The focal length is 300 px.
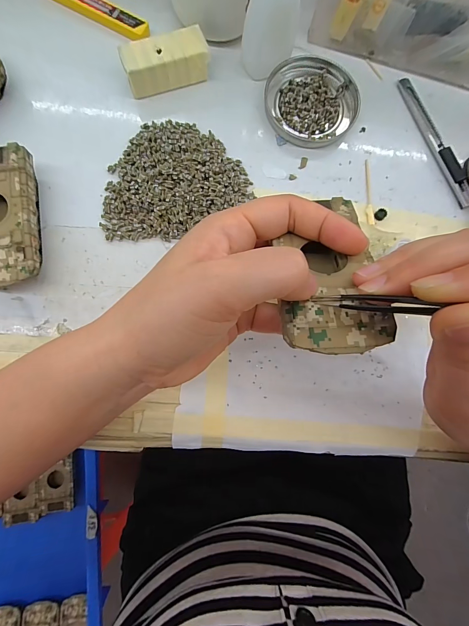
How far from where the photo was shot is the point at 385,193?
0.834ft

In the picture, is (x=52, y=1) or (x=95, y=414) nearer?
(x=95, y=414)

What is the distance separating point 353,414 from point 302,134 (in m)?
0.23

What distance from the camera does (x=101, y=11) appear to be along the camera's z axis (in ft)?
0.81

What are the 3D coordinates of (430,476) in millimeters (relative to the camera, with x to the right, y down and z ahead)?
(284, 236, 432)

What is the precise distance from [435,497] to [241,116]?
0.54 m

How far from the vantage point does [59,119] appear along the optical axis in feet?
0.80

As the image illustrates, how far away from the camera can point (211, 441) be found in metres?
0.22

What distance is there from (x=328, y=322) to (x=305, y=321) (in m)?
0.01

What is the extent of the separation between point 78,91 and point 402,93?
0.28m

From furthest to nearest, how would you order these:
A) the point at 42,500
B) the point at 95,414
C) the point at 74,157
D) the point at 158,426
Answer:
the point at 42,500, the point at 74,157, the point at 158,426, the point at 95,414

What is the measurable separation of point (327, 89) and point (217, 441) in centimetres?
30.5

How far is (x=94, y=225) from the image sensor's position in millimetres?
233

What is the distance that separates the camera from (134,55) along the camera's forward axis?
0.23 m

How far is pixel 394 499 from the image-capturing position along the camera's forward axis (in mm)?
410

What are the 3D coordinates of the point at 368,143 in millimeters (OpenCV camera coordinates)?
(116, -148, 260)

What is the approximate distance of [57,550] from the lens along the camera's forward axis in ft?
1.43

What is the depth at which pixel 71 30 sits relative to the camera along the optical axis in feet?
0.81

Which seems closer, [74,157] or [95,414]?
[95,414]

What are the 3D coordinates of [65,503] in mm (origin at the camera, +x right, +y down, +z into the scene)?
(-253, 284, 446)

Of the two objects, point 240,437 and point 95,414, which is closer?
point 95,414

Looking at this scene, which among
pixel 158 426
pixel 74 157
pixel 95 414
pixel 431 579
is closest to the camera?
pixel 95 414

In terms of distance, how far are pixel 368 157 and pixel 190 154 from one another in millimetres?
152
